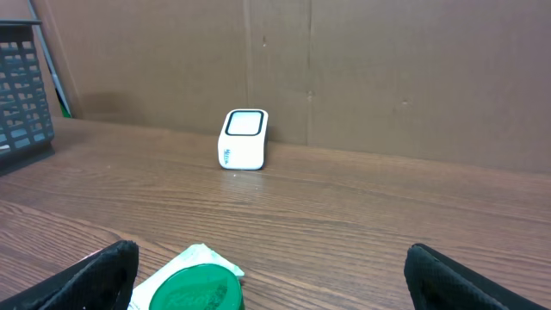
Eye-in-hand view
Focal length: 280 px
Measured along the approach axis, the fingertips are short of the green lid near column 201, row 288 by 76 mm.
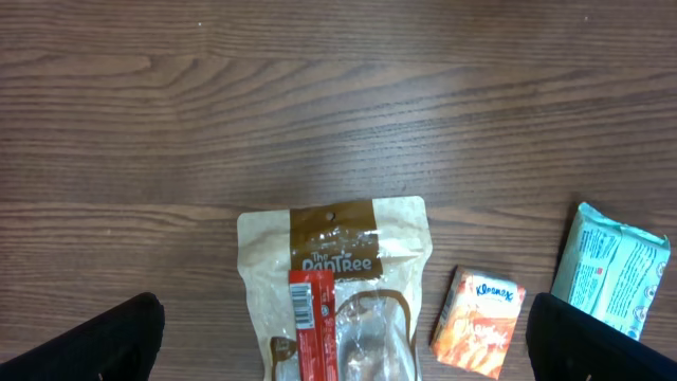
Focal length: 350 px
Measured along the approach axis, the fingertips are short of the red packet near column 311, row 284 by 127 mm.
